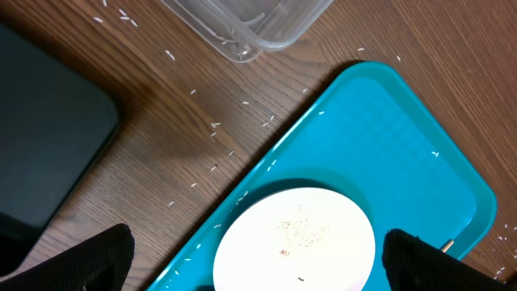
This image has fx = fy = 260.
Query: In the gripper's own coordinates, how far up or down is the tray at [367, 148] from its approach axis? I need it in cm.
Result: 6.0 centimetres down.
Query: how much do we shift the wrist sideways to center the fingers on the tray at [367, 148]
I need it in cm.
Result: 12.2 centimetres right.
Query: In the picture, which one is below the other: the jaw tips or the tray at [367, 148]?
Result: The jaw tips.
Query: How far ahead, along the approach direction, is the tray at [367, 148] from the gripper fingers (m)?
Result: About 0.194 metres.
